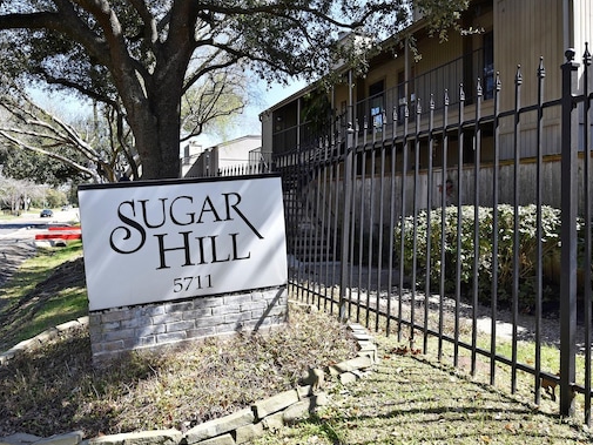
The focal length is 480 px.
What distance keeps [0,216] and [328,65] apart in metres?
61.9

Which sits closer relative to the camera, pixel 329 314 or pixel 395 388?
pixel 395 388

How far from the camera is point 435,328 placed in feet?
16.3

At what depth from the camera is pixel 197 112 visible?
68.5 ft

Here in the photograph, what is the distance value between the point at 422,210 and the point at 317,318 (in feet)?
13.3

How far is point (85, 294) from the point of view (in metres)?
8.04

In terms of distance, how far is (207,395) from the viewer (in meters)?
3.36

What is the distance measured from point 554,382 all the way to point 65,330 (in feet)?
14.6

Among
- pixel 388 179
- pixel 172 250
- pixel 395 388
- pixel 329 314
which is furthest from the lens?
pixel 388 179

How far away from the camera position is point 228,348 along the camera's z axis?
4.11 meters

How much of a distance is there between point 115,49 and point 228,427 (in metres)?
6.35

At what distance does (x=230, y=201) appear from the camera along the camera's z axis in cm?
440

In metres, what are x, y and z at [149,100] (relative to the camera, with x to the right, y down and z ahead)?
(-2.41, -2.00, 7.66)

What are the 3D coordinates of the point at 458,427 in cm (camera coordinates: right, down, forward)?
(96, 122, 291)

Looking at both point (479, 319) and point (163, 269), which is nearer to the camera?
point (163, 269)

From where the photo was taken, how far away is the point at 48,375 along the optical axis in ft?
12.5

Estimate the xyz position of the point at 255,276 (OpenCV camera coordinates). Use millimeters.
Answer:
(-390, 507, 4471)

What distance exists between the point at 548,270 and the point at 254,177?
486cm

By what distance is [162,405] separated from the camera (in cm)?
325

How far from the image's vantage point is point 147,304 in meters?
3.99

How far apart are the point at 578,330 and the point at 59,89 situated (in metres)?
13.5

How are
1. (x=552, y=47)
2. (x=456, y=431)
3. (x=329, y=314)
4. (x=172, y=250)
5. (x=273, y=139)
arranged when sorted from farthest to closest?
(x=273, y=139)
(x=552, y=47)
(x=329, y=314)
(x=172, y=250)
(x=456, y=431)

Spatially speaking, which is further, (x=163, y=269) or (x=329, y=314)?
(x=329, y=314)
